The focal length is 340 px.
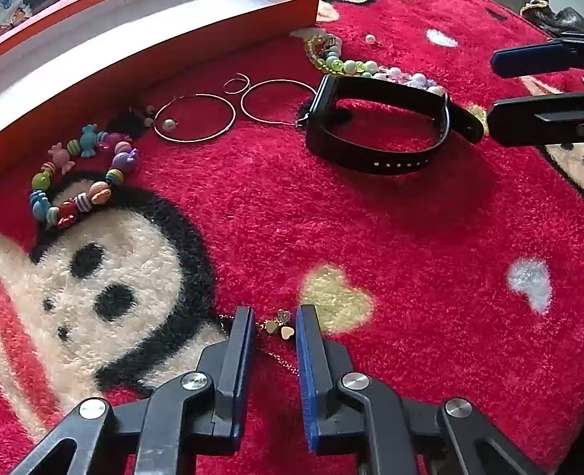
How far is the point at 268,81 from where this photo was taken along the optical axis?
0.667ft

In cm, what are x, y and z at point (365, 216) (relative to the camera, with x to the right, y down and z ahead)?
(3.4, -0.9, 15.2)

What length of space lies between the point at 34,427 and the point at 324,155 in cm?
18.9

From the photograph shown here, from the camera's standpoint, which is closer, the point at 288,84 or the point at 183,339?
the point at 183,339

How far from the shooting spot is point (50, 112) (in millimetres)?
158

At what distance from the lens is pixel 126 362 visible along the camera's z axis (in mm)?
117

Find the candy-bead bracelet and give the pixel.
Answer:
(84, 186)

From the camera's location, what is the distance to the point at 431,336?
0.127 metres

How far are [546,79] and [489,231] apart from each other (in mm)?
224

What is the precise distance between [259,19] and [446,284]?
0.215 m

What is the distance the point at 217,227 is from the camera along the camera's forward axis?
0.147 meters

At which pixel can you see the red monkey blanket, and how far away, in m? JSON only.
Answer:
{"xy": [387, 230], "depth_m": 0.149}

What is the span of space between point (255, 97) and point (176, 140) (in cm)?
5.8

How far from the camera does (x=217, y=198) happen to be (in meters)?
0.154

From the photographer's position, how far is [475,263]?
0.469 feet

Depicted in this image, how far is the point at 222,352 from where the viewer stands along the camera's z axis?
0.306ft

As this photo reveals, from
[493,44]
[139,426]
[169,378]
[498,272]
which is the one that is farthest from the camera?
[493,44]

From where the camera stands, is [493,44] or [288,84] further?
[493,44]

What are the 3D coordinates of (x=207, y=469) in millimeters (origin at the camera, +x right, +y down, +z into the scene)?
(-29, 85, 100)
